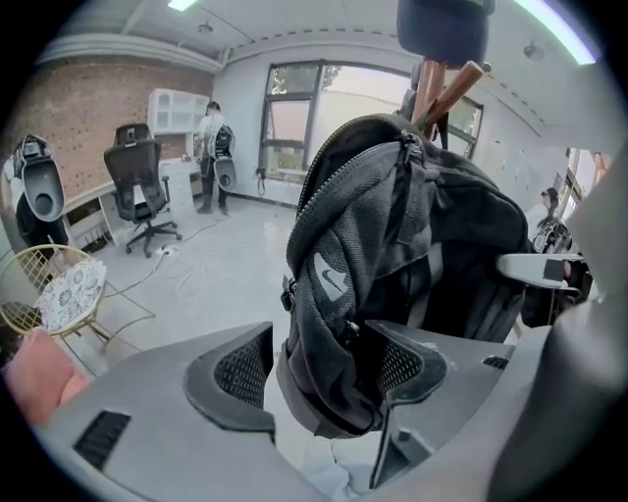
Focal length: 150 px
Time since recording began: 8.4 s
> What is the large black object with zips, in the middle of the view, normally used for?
Carrying belongings
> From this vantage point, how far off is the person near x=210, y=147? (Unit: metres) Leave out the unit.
1.45
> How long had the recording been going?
8.4 s
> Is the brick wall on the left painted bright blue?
No, it is brown
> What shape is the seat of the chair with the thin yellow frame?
Round
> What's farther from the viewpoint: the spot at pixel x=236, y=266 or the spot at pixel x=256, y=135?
spot at pixel x=256, y=135
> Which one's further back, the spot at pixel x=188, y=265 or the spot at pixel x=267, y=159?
spot at pixel x=267, y=159
